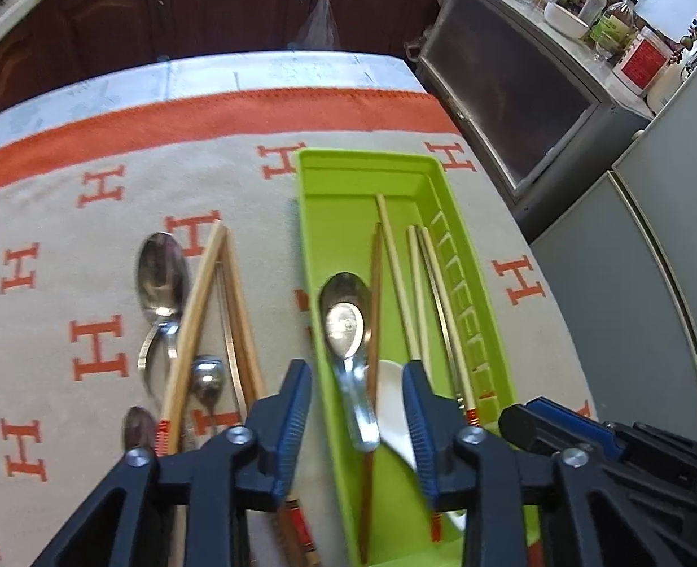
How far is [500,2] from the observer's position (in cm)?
52.9

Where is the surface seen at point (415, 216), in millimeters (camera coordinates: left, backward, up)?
(-58, -295, 59)

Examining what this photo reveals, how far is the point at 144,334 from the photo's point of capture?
208mm

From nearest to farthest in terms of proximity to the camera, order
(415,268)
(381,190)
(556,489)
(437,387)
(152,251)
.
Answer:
(556,489) → (152,251) → (437,387) → (415,268) → (381,190)

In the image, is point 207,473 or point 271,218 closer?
point 207,473

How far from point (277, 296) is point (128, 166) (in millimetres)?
193

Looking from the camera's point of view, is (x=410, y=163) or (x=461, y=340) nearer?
(x=461, y=340)

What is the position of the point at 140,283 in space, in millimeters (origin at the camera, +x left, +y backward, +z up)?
(140, -204, -1)

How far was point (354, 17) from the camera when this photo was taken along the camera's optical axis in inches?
29.92

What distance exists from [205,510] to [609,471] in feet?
0.387

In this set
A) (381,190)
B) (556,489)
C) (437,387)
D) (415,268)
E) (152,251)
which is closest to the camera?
(556,489)

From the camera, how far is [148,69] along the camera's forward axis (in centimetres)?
33.5

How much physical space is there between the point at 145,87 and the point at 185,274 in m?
0.284

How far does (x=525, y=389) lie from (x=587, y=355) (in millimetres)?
471

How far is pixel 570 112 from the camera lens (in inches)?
19.77

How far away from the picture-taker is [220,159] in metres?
0.283

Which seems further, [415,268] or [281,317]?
[415,268]

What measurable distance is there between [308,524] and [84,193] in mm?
319

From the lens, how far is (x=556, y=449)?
0.369ft

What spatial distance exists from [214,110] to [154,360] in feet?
0.833

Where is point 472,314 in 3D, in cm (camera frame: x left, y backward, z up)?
(-8.6, -23.2, -2.2)

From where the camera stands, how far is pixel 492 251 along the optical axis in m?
0.300

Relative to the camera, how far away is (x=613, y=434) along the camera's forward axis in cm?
11.4
